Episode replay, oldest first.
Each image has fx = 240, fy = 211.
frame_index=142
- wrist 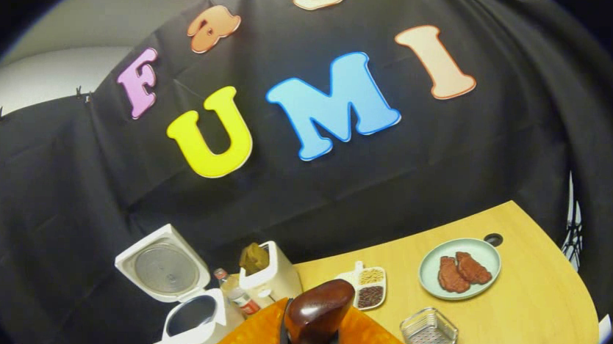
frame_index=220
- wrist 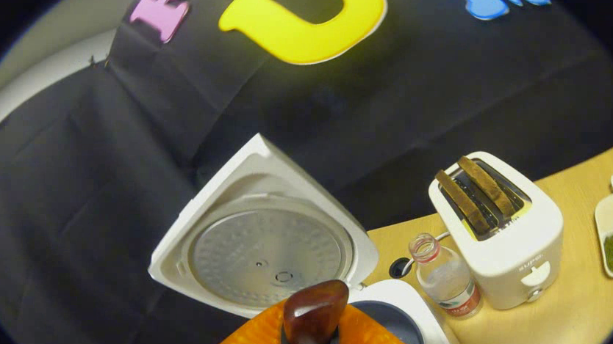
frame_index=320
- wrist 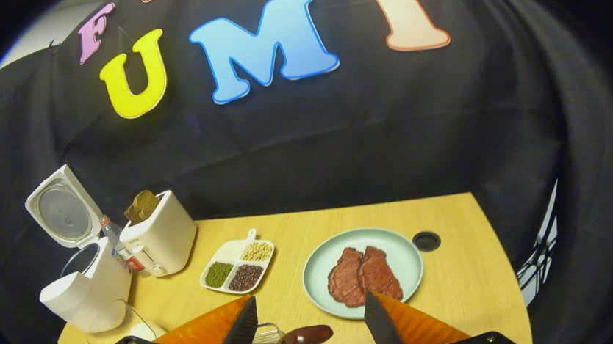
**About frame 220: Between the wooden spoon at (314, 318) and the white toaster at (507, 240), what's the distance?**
0.23 metres

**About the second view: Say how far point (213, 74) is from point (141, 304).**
0.80 metres

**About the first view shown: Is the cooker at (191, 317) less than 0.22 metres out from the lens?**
No

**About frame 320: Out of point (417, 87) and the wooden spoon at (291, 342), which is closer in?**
The wooden spoon at (291, 342)

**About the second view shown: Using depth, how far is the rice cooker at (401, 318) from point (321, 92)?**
0.45 metres

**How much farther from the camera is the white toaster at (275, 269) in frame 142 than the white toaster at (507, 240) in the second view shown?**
0.39 metres

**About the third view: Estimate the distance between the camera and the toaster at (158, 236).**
0.45 metres

